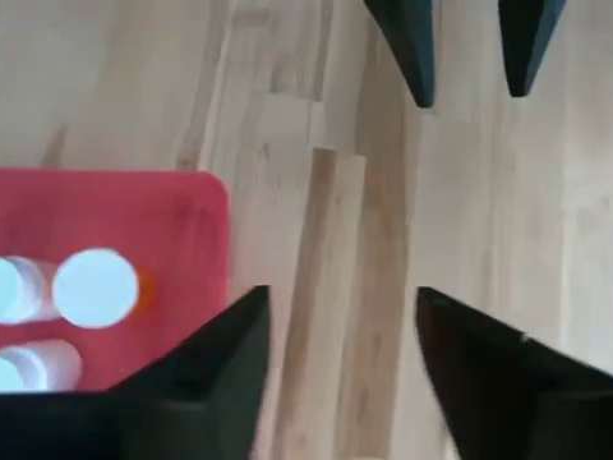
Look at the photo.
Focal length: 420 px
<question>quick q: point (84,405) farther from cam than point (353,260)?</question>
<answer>no</answer>
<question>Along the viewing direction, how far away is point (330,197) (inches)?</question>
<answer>13</answer>
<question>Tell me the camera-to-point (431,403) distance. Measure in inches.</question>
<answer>12</answer>
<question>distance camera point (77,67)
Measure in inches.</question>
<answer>13</answer>
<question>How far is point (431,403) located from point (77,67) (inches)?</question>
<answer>15</answer>
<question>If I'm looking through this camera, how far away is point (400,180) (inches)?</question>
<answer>13</answer>
